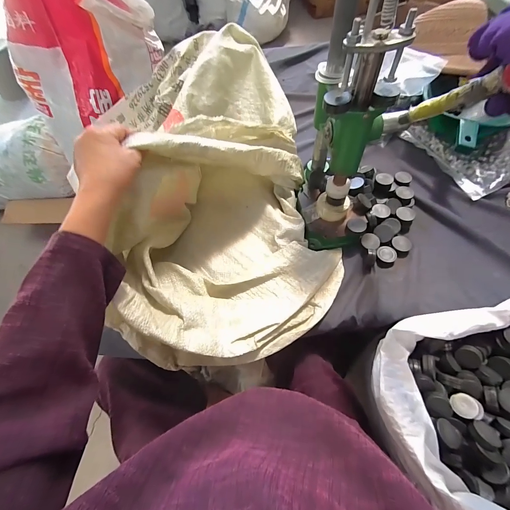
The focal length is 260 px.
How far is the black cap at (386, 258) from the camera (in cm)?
46.0
